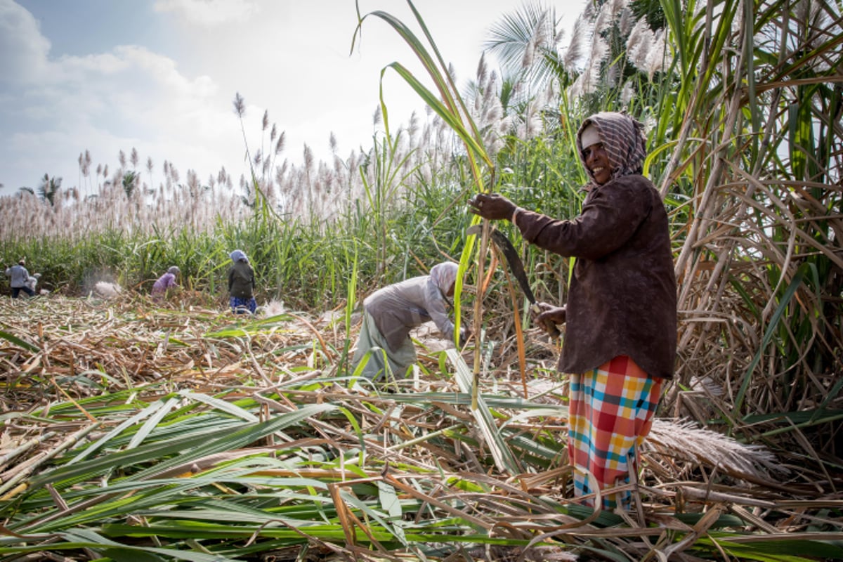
Prompt: Which would measure longer end to end, the smiling woman located at 608,304 or the brown jacket located at 615,277?
Response: The smiling woman.

Prompt: need width of the woman's headscarf located at 616,142
Measure in cm. Roughly is fine. Write numbers in words.
Response: Twenty-six centimetres.

Prompt: How long is the machete located at 517,272, as best you can tell? Measure in cm. Roughly is fine. Write numbers in words.
Response: Fifty-two centimetres.

Prompt: From this photo, how wide is the smiling woman located at 608,304? Measure in cm. Roughly is fine. Write numbers in words.
Response: Forty-eight centimetres.

